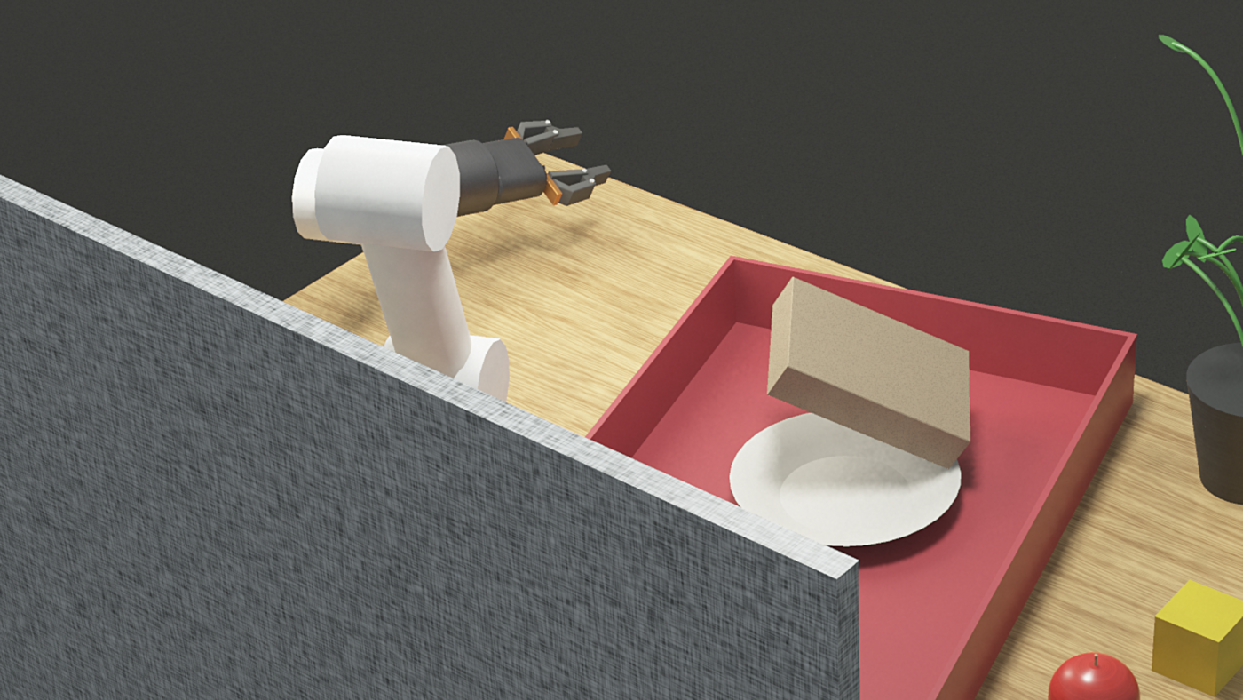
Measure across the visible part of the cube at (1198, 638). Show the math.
Real span ≈ 7.9 cm
Opposite edges: (1181, 683), (1218, 590)
Apparent span = √((1218 - 1181)² + (683 - 590)²) = 100 px
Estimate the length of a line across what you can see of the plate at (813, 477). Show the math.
Real span ≈ 19.5 cm
Opposite edges: (738, 453), (938, 517)
Apparent span = √((938 - 738)² + (517 - 453)²) = 210 px
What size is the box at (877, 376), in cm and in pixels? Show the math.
Real span ≈ 18.8 cm
Opposite edges: (771, 332), (968, 415)
Apparent span = √((968 - 771)² + (415 - 332)²) = 214 px
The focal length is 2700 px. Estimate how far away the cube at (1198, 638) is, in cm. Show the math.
Depth = focal length × real span / apparent span = 2700 × 7.9 / 100 = 213.3 cm
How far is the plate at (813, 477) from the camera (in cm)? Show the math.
Depth = focal length × real span / apparent span = 2700 × 19.5 / 210 = 250.7 cm
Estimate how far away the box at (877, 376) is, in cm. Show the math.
Depth = focal length × real span / apparent span = 2700 × 18.8 / 214 = 237.2 cm
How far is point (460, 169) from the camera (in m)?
2.621
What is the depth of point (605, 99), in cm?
452.9
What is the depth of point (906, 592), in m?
2.266
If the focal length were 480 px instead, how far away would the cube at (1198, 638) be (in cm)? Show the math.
Depth = focal length × real span / apparent span = 480 × 7.9 / 100 = 37.9 cm
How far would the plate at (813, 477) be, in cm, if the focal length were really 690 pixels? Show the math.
Depth = focal length × real span / apparent span = 690 × 19.5 / 210 = 64.1 cm
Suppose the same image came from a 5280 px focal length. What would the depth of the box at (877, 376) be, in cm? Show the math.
Depth = focal length × real span / apparent span = 5280 × 18.8 / 214 = 463.9 cm
